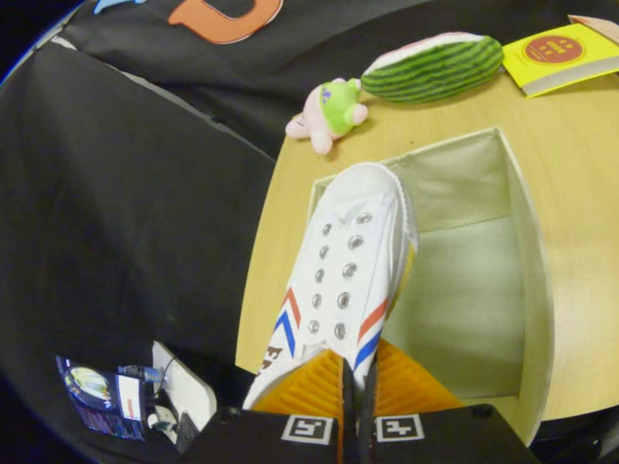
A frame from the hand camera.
The image puts the watermelon-shaped cushion located at (x=433, y=67) at a depth of 13 inches.
The point at (x=486, y=183) has a depth from the camera of 8 inches.
From the viewpoint of this photo, the point at (x=284, y=410) is 3 inches away.
Looking at the point at (x=441, y=338) and the point at (x=169, y=348), what sits nearer the lens is the point at (x=441, y=338).
The camera is separated from the point at (x=382, y=88) by 17 inches.
